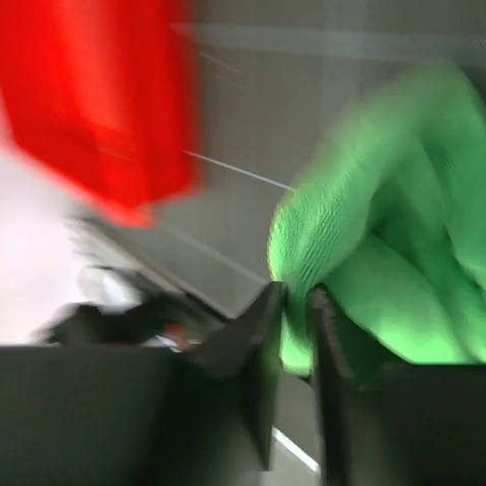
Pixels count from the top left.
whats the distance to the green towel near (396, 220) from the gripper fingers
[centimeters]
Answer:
About 7.7 cm straight-line.
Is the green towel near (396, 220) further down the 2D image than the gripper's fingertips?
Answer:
No.
